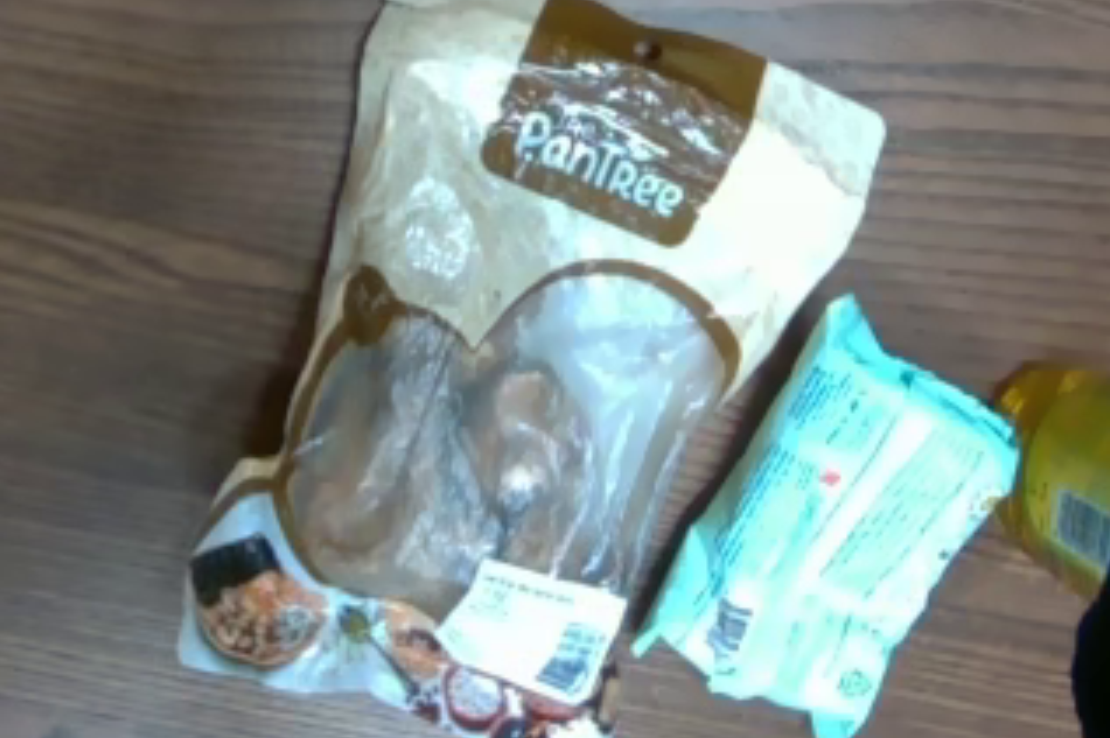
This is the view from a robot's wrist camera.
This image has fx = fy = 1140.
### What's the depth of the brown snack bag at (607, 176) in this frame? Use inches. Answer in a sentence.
Along the camera's viewing axis, the brown snack bag at (607, 176) is 13.3 inches out.

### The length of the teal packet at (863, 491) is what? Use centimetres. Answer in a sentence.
In the real world, the longest dimension of the teal packet at (863, 491) is about 11.7 centimetres.

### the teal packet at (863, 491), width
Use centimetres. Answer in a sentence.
A grasp on the teal packet at (863, 491) requires a jaw opening of about 7.0 centimetres.

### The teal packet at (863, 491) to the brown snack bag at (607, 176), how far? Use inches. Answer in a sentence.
A straight line from the teal packet at (863, 491) to the brown snack bag at (607, 176) would be 4.8 inches long.

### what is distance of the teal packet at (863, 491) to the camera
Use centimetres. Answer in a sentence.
From the viewpoint of this photo, the teal packet at (863, 491) is 33.9 centimetres away.

